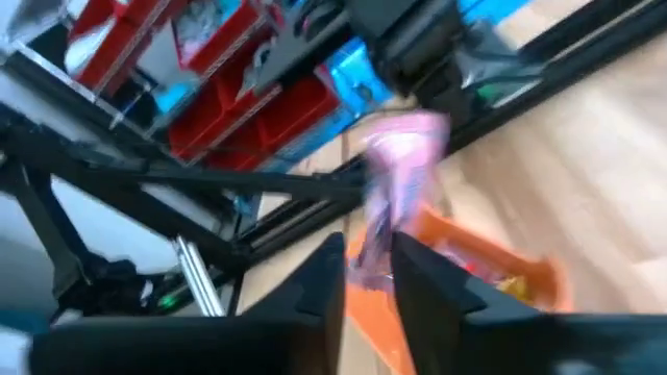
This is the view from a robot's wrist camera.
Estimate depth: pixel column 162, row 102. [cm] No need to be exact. Roughly 224 cm.
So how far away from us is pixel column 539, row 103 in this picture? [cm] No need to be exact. That's 32 cm.
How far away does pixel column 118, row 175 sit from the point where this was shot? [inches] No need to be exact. It's about 15 in away.
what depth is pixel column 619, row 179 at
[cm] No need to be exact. Roughly 23 cm from the viewpoint.
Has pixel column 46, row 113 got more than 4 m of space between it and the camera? no
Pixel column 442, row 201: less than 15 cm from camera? no
